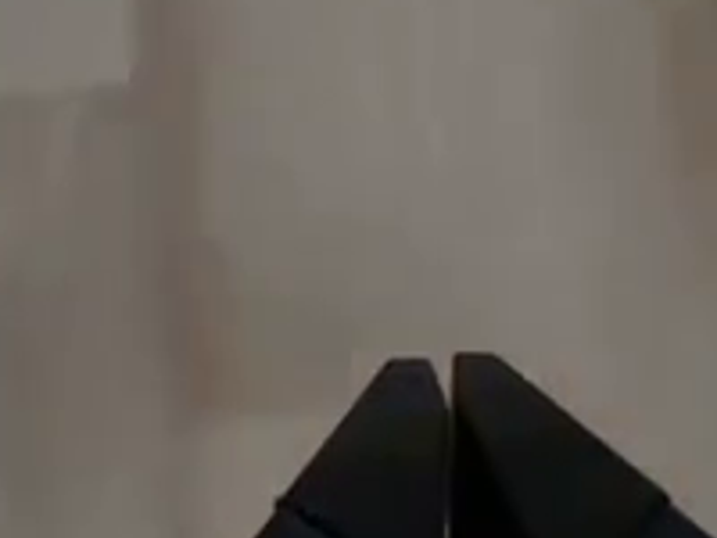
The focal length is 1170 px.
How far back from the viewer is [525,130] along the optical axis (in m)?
0.265

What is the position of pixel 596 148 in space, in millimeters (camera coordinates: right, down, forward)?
(53, -27, 265)

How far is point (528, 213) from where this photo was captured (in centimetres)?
26.5

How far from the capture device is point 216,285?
0.879 ft

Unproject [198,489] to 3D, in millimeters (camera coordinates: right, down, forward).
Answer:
(-37, 50, 269)

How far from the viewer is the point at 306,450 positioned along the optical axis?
0.880 ft

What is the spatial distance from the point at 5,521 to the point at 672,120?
17.8 centimetres

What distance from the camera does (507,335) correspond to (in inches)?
10.48

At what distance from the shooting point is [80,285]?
269mm

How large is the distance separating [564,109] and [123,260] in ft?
0.348

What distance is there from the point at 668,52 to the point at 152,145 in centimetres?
11.9

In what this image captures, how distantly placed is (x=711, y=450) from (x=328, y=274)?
0.094 metres

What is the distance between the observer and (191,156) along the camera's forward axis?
0.877ft

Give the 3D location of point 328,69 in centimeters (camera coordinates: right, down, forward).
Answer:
(-0.7, -4.6, 26.6)

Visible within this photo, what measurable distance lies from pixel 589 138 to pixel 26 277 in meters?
0.133

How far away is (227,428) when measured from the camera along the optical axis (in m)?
0.269

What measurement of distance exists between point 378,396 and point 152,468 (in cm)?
18.6

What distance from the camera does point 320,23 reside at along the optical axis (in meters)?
0.266
